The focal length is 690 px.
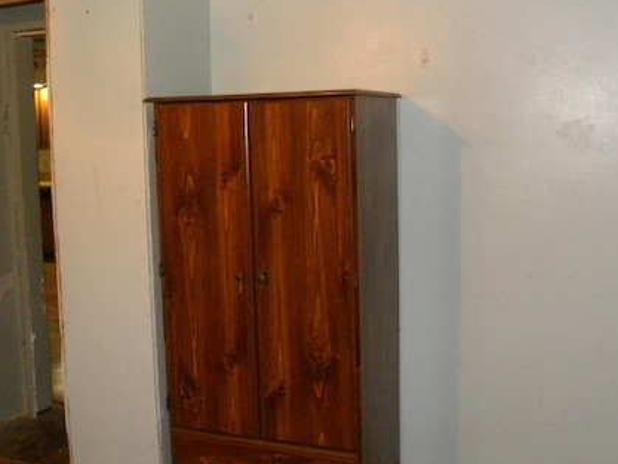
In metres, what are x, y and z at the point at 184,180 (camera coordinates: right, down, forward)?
(-0.44, -0.18, 2.42)

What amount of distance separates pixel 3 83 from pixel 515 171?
251 centimetres

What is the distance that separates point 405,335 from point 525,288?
1.64 ft

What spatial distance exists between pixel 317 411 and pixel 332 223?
66 cm

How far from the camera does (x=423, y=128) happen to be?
261 cm

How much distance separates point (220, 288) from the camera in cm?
243

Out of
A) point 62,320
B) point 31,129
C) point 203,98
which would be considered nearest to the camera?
point 203,98

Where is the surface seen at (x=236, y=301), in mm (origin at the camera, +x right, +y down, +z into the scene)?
(-254, 242, 2418)

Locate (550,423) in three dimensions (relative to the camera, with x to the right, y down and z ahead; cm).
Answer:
(90, 71, 262)

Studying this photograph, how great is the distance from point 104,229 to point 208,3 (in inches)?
40.8

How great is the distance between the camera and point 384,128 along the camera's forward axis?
8.12ft

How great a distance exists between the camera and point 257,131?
7.52 feet

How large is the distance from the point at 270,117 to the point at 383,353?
96cm

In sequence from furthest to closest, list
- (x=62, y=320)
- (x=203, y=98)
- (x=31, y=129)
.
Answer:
(x=31, y=129)
(x=62, y=320)
(x=203, y=98)

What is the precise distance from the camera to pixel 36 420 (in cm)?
359

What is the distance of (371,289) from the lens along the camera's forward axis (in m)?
2.39

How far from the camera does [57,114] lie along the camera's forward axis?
8.68 feet

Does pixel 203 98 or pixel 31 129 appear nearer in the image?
pixel 203 98

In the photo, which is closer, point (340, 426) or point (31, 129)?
point (340, 426)

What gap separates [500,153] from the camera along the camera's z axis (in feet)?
8.29

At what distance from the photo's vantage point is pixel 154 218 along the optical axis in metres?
2.58

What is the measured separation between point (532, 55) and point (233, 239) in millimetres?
1258

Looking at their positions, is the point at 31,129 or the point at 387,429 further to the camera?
the point at 31,129
